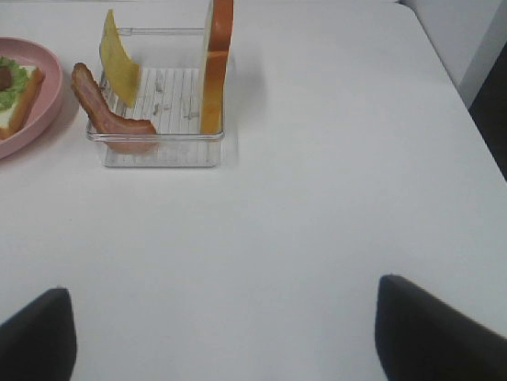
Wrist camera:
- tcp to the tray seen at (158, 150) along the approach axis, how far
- 345 mm
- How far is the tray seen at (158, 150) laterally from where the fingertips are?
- left by 54 mm
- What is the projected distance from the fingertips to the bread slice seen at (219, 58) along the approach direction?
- 341 mm
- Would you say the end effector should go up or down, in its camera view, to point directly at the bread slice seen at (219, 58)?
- up
